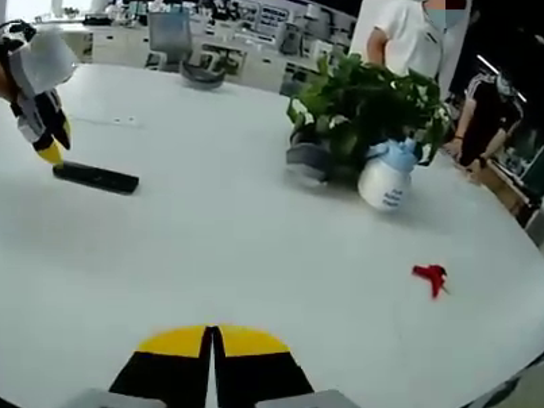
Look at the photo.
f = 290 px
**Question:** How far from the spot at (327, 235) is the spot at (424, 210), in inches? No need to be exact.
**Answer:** Roughly 15 inches.

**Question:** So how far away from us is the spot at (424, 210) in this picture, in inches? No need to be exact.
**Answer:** Its depth is about 26 inches.

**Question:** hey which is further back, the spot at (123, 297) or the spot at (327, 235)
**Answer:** I'd go with the spot at (327, 235).

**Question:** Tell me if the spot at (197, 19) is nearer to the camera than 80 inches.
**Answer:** No

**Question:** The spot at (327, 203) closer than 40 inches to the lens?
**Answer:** Yes

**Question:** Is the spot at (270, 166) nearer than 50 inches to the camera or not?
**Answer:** Yes

